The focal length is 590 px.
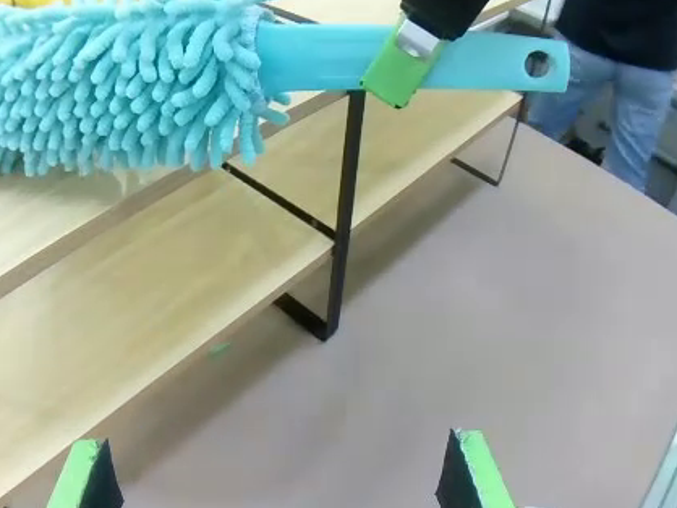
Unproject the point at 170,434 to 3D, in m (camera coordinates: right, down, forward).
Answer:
(-0.181, 0.198, 0.604)

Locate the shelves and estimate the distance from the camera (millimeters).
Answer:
(109,337), 499 millimeters

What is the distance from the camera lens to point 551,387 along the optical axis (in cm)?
73.4

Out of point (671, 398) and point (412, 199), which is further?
point (412, 199)

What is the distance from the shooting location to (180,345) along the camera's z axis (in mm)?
502

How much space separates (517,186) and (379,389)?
560 millimetres

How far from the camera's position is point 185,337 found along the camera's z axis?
509 millimetres

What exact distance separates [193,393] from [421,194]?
0.551 meters

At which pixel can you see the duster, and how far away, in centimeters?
(76,83), 29.4 centimeters

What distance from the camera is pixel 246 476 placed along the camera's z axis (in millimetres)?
581

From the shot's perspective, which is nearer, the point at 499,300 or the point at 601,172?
the point at 499,300

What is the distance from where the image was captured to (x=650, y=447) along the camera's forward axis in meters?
0.672

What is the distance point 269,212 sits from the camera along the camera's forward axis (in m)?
0.656

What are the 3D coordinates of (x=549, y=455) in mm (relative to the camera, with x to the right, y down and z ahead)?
(261, 236, 652)

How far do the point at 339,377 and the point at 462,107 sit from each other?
49.2cm

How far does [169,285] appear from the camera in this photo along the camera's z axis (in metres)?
0.556

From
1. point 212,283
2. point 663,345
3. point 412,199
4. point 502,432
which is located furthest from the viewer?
point 412,199

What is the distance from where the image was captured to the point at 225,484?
22.48 inches

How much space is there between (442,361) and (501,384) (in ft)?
0.269
